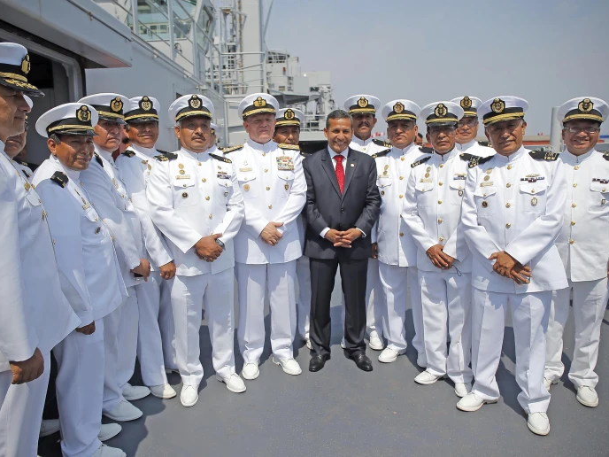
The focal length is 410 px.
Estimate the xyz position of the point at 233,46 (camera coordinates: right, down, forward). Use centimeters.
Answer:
(-363, -926, 2079)

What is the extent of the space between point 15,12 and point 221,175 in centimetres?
165

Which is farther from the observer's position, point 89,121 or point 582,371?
point 582,371

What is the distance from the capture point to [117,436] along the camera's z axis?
2.55 meters

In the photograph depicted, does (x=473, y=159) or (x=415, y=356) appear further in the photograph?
(x=415, y=356)

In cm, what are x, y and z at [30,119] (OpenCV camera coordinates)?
(-324, -129, 474)

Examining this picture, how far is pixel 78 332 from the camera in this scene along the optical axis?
85.0 inches

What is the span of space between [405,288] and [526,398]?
3.92ft

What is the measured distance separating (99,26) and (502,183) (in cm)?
348

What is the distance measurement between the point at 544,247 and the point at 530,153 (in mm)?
624

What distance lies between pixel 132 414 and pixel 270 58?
928 inches

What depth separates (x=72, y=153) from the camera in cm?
222

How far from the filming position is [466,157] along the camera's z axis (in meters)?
3.16

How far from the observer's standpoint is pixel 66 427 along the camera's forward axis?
218cm

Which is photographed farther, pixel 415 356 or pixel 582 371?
pixel 415 356

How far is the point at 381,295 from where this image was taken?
3.85m

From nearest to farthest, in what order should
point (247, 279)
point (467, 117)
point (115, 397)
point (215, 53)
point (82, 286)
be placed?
point (82, 286)
point (115, 397)
point (247, 279)
point (467, 117)
point (215, 53)

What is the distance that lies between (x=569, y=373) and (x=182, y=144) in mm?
3358

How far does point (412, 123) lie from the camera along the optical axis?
3713 millimetres

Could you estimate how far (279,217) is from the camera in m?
3.35

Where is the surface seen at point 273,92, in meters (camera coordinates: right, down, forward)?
(-1.55, -6.65, 20.07)

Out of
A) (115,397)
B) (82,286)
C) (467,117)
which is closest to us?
(82,286)

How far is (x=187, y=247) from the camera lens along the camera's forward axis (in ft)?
9.39
